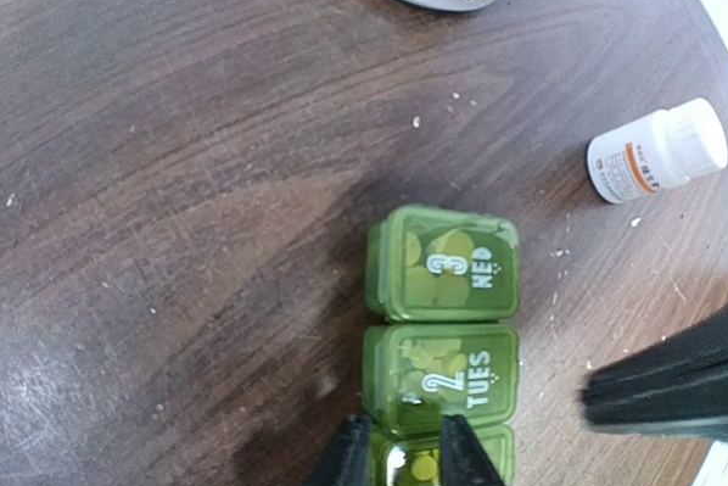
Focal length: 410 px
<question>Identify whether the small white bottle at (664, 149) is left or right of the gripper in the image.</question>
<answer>right</answer>
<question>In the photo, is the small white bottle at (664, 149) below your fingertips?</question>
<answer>no</answer>
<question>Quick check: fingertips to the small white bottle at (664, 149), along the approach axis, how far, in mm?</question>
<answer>about 73 mm</answer>
